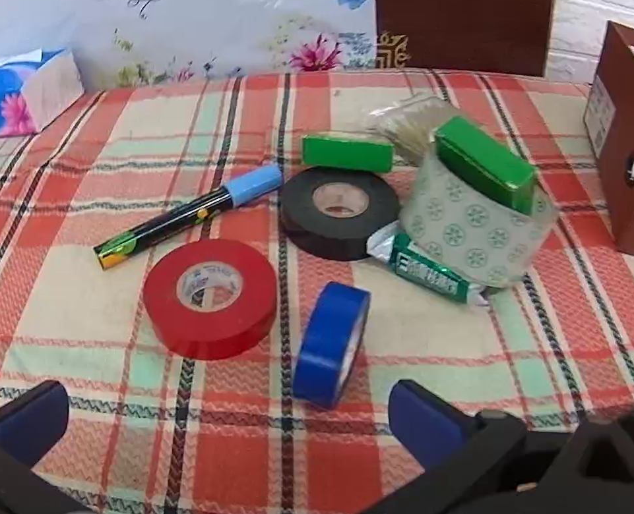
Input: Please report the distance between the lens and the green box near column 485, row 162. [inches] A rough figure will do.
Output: 10 inches.
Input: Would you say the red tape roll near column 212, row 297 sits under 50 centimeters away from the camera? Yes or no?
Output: Yes.
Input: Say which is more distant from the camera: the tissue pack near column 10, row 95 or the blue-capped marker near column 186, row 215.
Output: The tissue pack.
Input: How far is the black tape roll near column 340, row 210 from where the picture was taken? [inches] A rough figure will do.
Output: 12 inches.
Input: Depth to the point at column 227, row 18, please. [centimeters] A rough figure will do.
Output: 47 centimeters.
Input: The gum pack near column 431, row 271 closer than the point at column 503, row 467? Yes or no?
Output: No.
